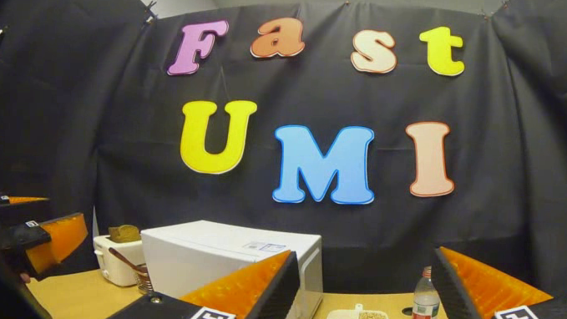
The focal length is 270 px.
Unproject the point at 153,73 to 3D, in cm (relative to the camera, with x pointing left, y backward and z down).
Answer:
(70.0, -120.4, -45.8)

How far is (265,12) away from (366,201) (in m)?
1.08

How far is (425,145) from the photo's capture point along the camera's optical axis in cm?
84.4

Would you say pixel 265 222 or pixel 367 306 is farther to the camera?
pixel 265 222

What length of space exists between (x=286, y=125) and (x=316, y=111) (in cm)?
12.6

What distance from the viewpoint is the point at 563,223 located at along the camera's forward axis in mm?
438

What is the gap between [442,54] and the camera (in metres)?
0.90

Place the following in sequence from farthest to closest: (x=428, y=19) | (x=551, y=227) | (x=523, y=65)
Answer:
(x=428, y=19) > (x=523, y=65) > (x=551, y=227)

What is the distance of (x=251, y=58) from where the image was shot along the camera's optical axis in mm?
1088

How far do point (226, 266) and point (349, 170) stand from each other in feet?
1.85

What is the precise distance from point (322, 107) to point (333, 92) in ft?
0.27

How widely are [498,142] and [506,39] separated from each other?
52.9 centimetres

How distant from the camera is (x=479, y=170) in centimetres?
75.7

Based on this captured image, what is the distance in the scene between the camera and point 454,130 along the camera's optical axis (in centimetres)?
82.6

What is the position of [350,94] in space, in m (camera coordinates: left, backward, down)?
(-0.245, -0.959, -0.278)

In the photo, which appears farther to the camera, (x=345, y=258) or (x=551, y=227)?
(x=345, y=258)

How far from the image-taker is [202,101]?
1.09m

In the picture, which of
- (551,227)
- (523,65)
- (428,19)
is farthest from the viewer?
(428,19)

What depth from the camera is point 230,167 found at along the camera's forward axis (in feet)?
3.30

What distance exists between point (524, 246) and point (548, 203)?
9.18 inches

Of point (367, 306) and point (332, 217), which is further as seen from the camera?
point (332, 217)

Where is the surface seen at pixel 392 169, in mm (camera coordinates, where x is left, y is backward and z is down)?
(-373, -865, 41)

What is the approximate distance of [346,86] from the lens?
0.97 meters
